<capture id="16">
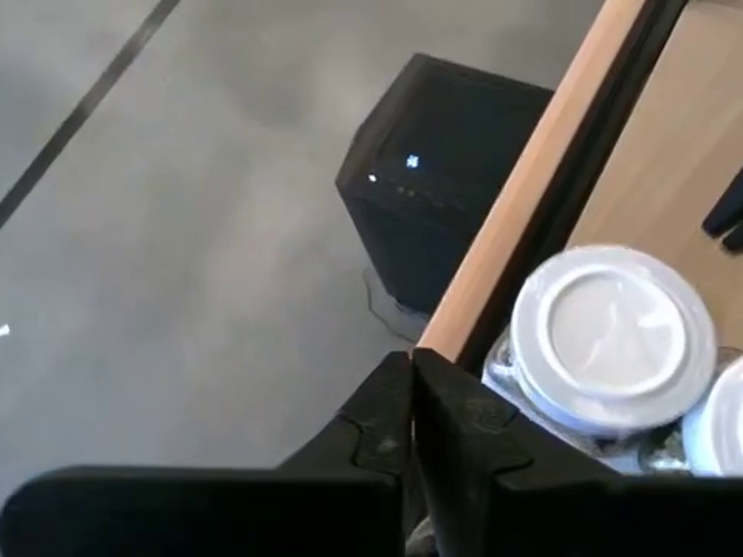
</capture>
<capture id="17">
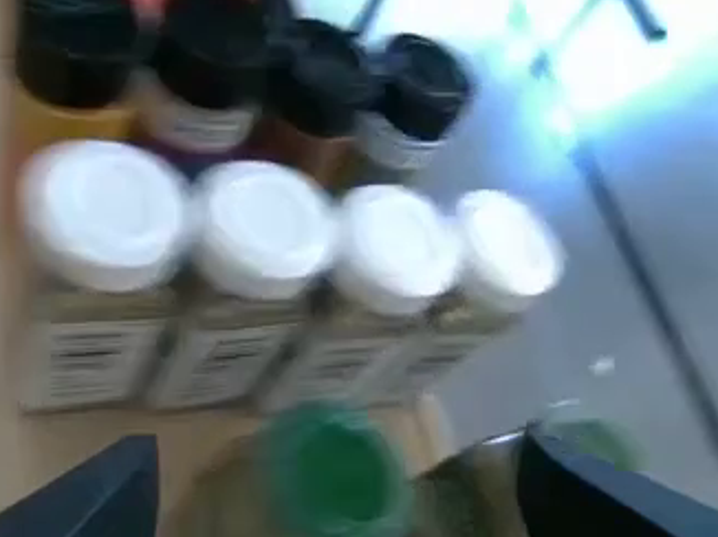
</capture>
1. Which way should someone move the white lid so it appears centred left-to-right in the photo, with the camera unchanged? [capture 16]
Left.
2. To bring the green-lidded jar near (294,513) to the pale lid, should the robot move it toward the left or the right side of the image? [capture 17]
Left.
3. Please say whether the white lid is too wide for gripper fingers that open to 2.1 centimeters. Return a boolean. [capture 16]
True
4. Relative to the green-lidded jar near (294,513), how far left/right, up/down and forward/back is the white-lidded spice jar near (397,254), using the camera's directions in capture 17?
3.4 centimeters to the right / 7.2 centimeters up / 4.8 centimeters forward.
